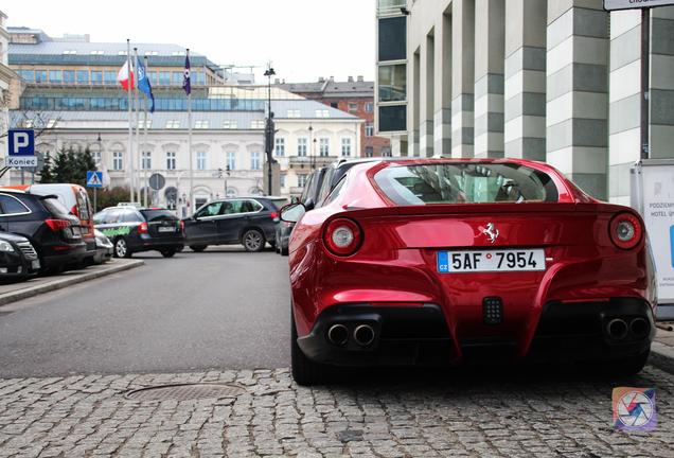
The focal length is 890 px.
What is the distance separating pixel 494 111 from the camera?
1003 inches

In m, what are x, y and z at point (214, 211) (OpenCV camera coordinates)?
(-4.09, -0.58, 29.55)

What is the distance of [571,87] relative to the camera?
1830cm

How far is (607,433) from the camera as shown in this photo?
167 inches

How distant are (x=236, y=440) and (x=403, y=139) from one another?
43.0 metres

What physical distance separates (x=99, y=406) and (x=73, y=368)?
1.43 metres

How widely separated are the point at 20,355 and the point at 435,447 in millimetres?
4303

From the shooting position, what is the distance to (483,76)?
25.5 m

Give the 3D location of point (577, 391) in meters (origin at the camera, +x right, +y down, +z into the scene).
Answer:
(1.41, 0.96, 5.20)

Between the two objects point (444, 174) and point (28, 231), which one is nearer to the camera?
point (444, 174)

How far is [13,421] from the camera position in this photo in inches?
188

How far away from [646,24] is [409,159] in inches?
112

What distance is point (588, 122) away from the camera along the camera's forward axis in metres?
18.5

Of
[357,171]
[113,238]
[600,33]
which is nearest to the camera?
[357,171]

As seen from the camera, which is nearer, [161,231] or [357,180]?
[357,180]

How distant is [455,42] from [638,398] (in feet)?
85.0

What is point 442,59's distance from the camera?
32.7 meters

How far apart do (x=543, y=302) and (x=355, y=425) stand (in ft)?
3.88

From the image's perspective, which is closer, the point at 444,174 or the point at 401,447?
the point at 401,447

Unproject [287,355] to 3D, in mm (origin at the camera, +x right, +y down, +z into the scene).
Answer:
(-379, 973, 6801)

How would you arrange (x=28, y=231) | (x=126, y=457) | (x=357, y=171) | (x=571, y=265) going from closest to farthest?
(x=126, y=457), (x=571, y=265), (x=357, y=171), (x=28, y=231)

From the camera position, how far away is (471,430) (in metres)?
4.31

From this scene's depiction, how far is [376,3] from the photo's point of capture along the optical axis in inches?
1734
